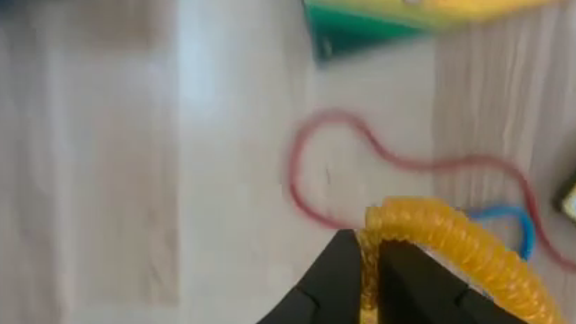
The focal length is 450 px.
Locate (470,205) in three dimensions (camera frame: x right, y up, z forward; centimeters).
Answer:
(6.7, -1.6, 16.1)

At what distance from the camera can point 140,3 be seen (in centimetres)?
15.3

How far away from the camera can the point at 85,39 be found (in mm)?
155

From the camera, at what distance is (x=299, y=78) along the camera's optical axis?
0.15m

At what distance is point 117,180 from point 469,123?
0.411 ft

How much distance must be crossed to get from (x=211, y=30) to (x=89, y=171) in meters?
0.06

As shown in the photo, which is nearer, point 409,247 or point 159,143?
point 409,247

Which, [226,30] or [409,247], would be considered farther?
[226,30]

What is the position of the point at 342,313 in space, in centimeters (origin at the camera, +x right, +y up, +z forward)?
(0.8, -2.2, 6.4)

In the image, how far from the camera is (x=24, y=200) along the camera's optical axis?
0.539 ft

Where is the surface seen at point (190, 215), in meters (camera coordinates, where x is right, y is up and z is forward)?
(-0.034, -0.019, 0.164)

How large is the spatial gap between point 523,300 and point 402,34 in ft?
0.30

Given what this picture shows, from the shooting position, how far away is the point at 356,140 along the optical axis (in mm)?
158

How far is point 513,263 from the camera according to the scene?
0.09m

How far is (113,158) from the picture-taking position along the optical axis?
16.1 cm

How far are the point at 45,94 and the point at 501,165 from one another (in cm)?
16.0

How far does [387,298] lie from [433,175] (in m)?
0.09

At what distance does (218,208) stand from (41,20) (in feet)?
0.28

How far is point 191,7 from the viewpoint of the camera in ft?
0.50

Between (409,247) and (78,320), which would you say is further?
(78,320)

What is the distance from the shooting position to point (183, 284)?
0.17m
